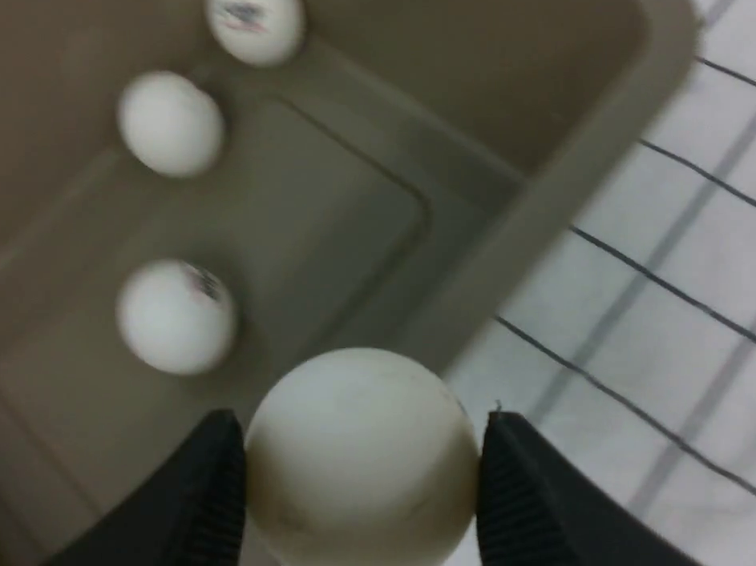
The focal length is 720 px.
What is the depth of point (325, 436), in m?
0.119
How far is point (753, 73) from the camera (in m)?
0.309
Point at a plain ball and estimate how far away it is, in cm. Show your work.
Location: (175, 307)
Endpoints: (121, 289), (232, 345)
Size in pixels = sqrt((232 - 121)^2 + (345 - 289)^2) = 124 px
Real size: about 4.4 cm
Depth = focal length * real size / size in pixels = 720 * 4.4 / 124 = 25.5 cm
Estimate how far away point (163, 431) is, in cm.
26.1
